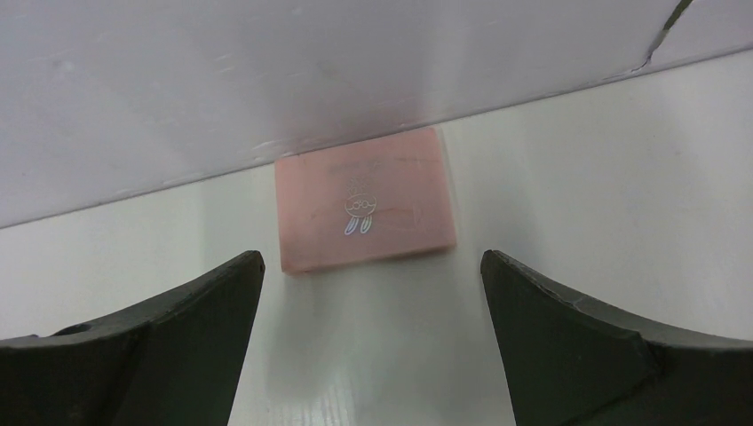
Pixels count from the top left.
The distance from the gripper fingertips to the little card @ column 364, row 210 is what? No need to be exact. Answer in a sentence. The separation between the fingertips and the little card @ column 364, row 210 measures 0.02 m.
